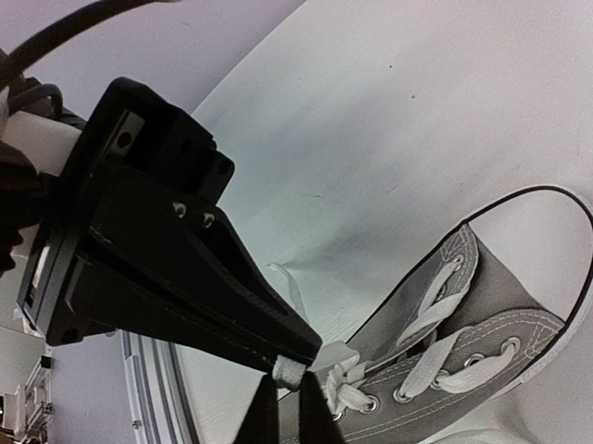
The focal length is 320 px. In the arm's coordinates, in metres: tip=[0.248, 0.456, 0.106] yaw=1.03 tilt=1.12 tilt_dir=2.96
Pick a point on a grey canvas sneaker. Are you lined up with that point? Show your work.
Grey canvas sneaker: pixel (495, 301)
Going straight down, the gripper lands at: (353, 382)
Error right in the image ≈ 0.064 m
Error up in the image ≈ 0.025 m
Image right, in the arm's axes = (cos(yaw), sin(yaw)) = (cos(1.03), sin(1.03)) = (0.515, 0.857)
Image up, in the arm's axes = (-sin(yaw), cos(yaw)) = (-0.857, 0.515)
Move = error right × image right + error up × image up = 0.064 × (0.515, 0.857) + 0.025 × (-0.857, 0.515) = (0.012, 0.068) m
Target = tip + move = (0.248, 0.456) + (0.012, 0.068) = (0.260, 0.524) m
Length of the move = √(0.012² + 0.068²) = 0.069 m
Lined up (within 0.02 m)? 0.069 ≥ 0.02, so no
